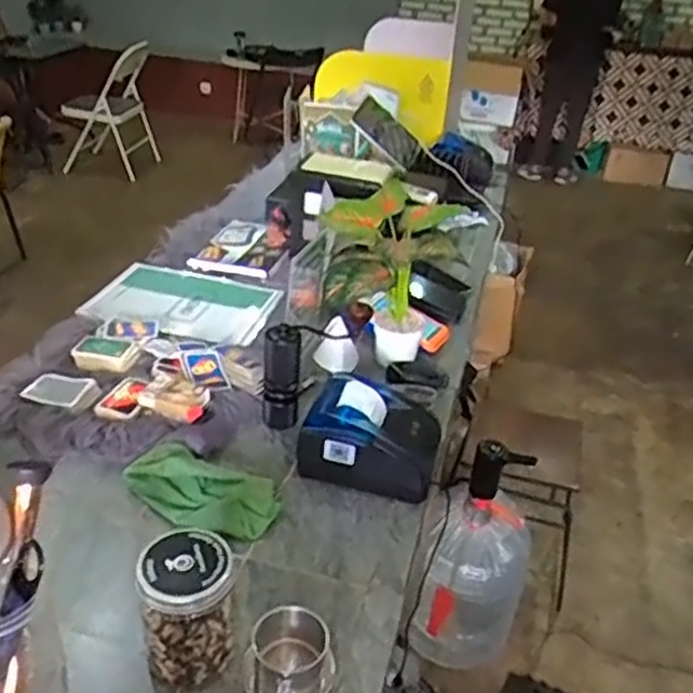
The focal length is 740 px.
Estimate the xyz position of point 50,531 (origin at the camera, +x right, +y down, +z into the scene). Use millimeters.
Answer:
(-369, 231, 918)

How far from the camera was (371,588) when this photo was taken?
2.801 feet

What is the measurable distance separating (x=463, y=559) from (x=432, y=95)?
1.383 metres

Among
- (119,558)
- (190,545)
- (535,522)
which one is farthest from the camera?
(535,522)

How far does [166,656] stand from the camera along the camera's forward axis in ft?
2.327

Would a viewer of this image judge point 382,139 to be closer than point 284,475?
No

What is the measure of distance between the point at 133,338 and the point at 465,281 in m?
0.727

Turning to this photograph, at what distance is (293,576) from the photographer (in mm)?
858

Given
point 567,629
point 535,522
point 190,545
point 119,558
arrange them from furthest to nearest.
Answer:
point 535,522
point 567,629
point 119,558
point 190,545

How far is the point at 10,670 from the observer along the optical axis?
687 mm

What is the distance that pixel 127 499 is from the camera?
95.4 centimetres

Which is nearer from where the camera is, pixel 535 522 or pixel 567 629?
pixel 567 629

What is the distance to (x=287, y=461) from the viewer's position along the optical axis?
1031 millimetres

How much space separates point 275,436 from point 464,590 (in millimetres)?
876

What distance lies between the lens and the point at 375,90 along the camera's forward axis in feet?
7.331

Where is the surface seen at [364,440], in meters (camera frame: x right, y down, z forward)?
(0.023, 0.124, 0.965)

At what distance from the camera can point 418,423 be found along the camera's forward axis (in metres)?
1.012

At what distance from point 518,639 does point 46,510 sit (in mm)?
1433

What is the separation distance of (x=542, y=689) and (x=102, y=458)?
4.572ft

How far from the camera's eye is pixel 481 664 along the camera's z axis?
1837mm

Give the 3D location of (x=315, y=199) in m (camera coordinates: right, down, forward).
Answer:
(-0.061, -0.294, 1.472)

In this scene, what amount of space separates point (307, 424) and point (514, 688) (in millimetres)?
1232
